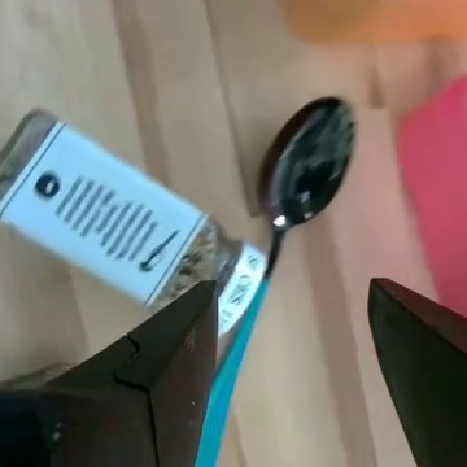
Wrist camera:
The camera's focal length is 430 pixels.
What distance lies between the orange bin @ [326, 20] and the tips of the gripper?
approximately 6.6 inches
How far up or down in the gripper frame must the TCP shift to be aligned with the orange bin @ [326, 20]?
3.2 inches up
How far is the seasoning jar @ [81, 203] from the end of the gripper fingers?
approximately 3.8 inches
